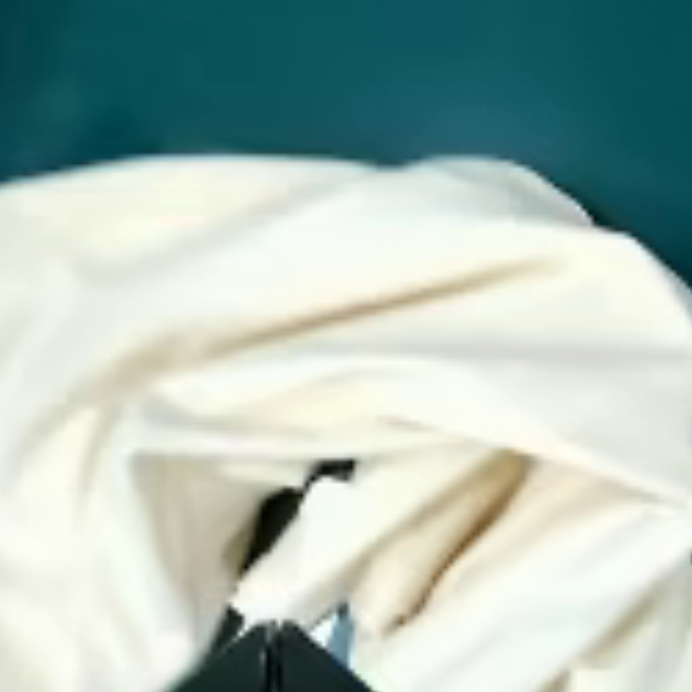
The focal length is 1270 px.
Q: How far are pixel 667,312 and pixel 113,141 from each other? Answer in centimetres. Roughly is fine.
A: About 26 cm
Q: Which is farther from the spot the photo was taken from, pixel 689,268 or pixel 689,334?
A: Pixel 689,268
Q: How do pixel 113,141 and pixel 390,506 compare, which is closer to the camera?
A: Pixel 390,506
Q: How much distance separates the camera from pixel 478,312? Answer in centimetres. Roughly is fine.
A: About 43 cm
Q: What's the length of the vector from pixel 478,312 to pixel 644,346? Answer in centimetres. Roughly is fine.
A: About 5 cm
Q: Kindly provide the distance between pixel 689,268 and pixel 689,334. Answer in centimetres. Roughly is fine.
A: About 7 cm
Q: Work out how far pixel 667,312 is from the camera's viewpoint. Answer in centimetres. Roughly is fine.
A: About 42 cm
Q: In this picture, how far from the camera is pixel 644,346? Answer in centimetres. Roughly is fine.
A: About 42 cm
